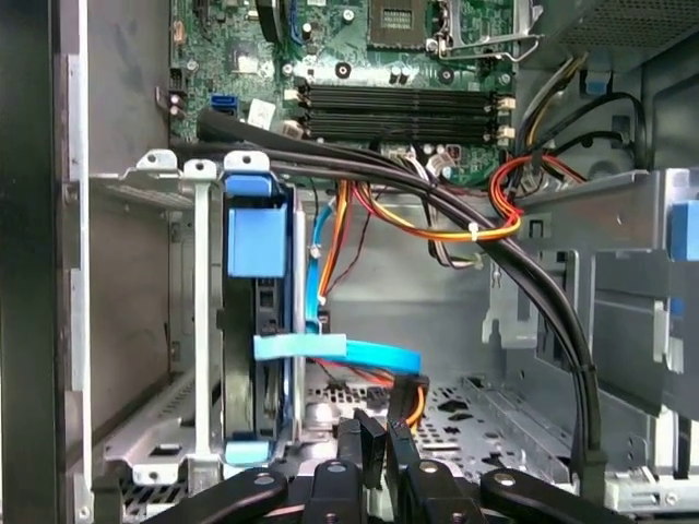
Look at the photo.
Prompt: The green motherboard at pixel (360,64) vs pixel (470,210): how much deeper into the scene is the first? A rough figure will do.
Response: approx. 6 cm

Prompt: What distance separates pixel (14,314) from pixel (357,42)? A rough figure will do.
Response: approx. 27 cm

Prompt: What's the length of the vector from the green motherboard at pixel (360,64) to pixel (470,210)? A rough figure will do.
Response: approx. 14 cm

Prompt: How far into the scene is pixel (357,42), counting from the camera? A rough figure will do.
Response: approx. 31 cm

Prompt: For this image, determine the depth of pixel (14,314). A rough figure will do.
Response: approx. 15 cm

